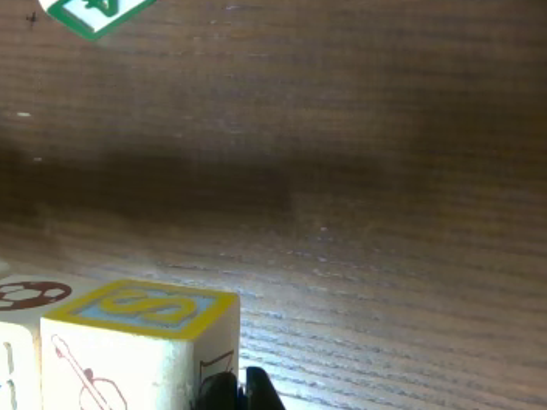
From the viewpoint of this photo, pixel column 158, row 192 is 17.2 centimetres away.
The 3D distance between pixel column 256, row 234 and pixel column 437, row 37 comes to 8.2 centimetres.
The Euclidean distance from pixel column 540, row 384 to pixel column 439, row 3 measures 11.8 centimetres.
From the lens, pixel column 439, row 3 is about 15.9 centimetres away.
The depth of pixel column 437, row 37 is 15.9 centimetres.
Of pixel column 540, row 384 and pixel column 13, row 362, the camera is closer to pixel column 13, row 362.
